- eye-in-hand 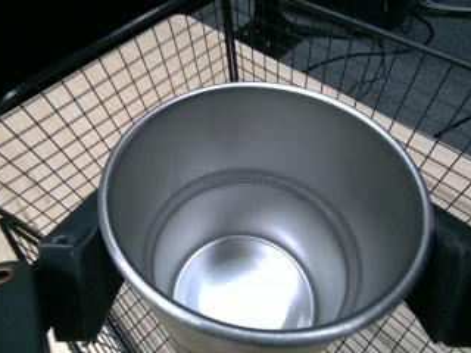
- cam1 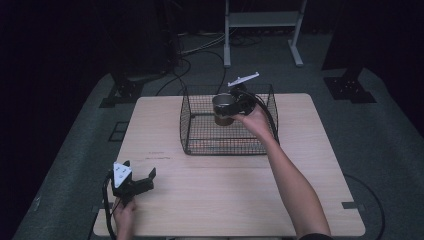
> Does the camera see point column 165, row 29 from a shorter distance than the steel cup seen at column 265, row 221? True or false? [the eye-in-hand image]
False.
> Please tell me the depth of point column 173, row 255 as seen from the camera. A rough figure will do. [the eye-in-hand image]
About 5 inches.
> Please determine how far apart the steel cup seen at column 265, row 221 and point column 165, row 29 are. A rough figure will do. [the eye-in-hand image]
About 17 inches.
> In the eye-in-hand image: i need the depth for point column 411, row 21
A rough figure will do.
About 63 inches.
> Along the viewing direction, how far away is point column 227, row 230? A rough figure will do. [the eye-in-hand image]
About 5 inches.
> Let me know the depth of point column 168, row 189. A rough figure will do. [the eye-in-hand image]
About 4 inches.
